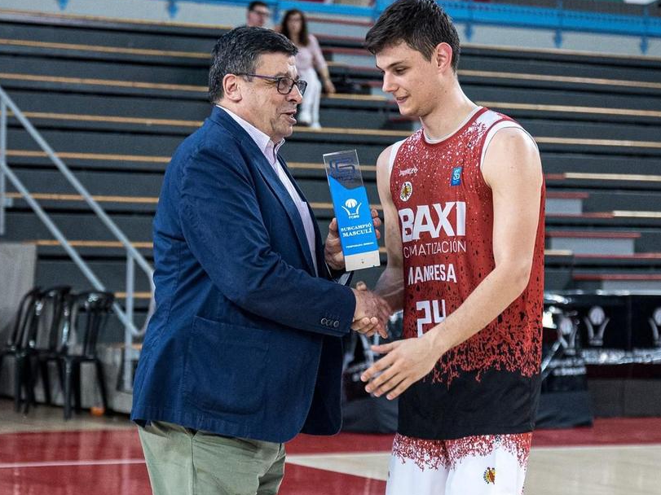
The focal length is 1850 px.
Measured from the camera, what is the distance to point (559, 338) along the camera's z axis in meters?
13.3

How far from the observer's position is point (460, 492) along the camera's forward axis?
4.20 m

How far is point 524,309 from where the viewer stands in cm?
428

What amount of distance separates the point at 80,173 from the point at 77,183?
1.98 m

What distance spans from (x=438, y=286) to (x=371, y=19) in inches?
617

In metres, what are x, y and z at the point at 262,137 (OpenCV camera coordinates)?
(-0.16, -0.25, 4.27)

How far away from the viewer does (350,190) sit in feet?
13.5

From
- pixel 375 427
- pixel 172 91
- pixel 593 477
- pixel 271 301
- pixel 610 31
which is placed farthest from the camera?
pixel 610 31

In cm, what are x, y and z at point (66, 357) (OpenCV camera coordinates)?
(-187, 78, 1306)

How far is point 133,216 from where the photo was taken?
15469mm

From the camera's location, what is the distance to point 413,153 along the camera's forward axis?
442cm

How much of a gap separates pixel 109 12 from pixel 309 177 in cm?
344

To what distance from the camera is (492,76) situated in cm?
1934

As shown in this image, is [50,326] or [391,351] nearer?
[391,351]

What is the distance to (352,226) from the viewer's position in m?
4.10

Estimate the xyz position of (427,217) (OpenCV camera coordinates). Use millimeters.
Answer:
(228, -70, 4345)

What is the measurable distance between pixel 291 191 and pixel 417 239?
0.33 m

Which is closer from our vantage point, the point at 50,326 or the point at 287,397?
the point at 287,397

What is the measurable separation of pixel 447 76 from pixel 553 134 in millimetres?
14817

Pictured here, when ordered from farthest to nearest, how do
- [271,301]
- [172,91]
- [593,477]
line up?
[172,91]
[593,477]
[271,301]

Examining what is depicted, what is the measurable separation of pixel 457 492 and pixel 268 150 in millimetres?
900

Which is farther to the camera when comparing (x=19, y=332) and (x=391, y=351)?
(x=19, y=332)

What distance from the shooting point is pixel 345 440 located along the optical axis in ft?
39.7
